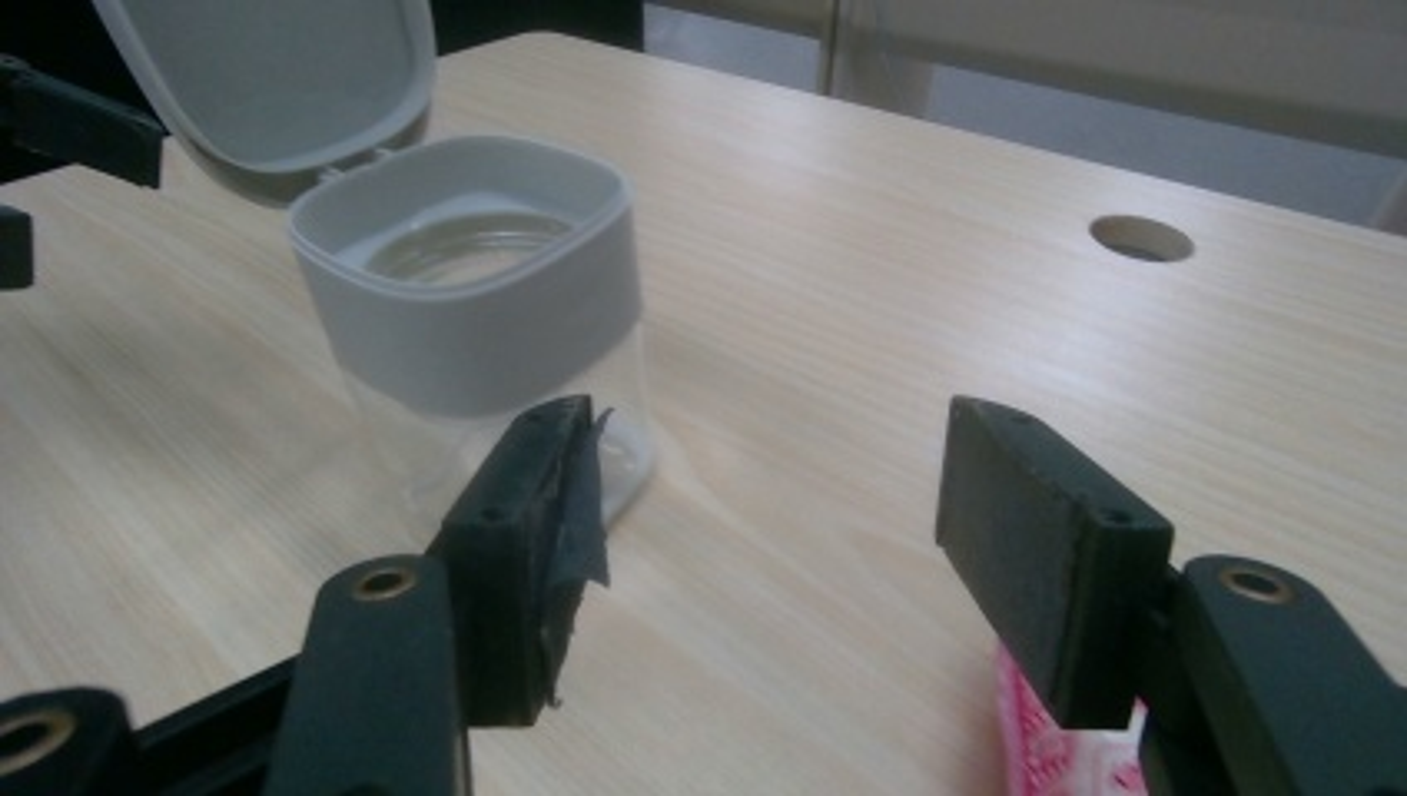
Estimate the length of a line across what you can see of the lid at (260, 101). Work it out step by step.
Physical span ≈ 6.9 cm
Edge pixels: (150, 101), (429, 101)
Apparent span = 429 - 150 = 279 px
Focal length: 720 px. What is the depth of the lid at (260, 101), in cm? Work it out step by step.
Depth = focal length · physical span / apparent span = 720 · 6.9 / 279 = 17.8 cm
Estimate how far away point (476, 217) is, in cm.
21.2
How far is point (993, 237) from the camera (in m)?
0.372
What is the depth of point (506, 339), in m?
0.162
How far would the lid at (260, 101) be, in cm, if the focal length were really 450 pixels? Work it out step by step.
Depth = focal length · physical span / apparent span = 450 · 6.9 / 279 = 11.1 cm
